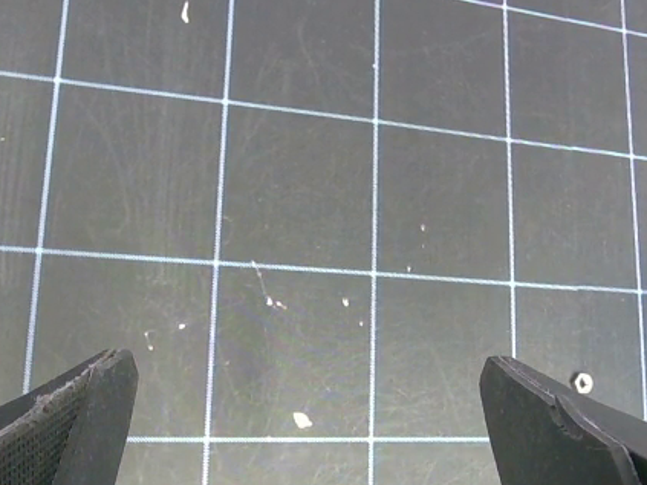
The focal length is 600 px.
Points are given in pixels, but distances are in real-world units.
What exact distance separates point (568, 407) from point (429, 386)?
29.8 centimetres

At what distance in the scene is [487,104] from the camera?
0.452 meters

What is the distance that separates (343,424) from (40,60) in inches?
11.55

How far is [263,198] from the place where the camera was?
39.2 centimetres

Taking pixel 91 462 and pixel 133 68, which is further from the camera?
pixel 133 68

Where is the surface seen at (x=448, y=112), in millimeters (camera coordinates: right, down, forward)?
(90, -93, 442)

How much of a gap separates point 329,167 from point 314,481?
0.203 metres

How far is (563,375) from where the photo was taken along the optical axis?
41.9 centimetres

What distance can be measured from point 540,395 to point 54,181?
328 millimetres

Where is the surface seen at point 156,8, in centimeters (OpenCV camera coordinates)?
(-10.9, -15.2, 40.4)

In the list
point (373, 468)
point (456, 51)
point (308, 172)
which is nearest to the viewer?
point (373, 468)

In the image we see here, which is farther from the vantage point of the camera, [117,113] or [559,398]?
[117,113]

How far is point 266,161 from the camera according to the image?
0.398 meters

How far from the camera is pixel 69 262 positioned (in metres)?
0.353

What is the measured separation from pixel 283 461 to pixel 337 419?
42mm

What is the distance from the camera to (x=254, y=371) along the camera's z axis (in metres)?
0.365

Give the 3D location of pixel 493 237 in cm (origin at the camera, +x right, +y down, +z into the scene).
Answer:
(12.1, -0.3, 42.9)

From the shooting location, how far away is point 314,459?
1.188 ft

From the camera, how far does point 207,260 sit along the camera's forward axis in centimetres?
37.4

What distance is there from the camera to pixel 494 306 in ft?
1.368

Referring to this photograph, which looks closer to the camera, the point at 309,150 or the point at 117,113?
the point at 117,113

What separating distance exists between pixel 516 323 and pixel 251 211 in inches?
7.84

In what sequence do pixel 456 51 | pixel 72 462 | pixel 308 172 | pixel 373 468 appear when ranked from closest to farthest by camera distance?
pixel 72 462 < pixel 373 468 < pixel 308 172 < pixel 456 51
